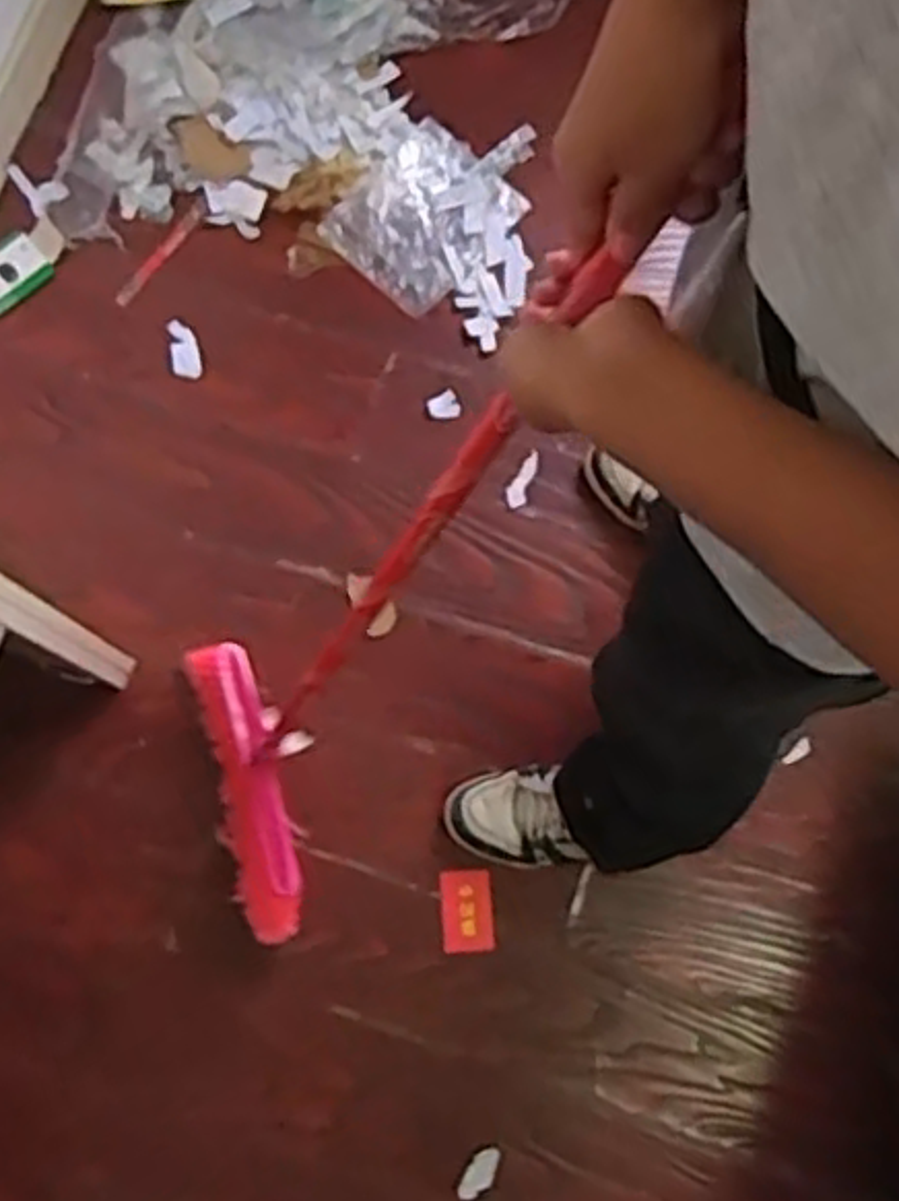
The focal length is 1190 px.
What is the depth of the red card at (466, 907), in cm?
127.3
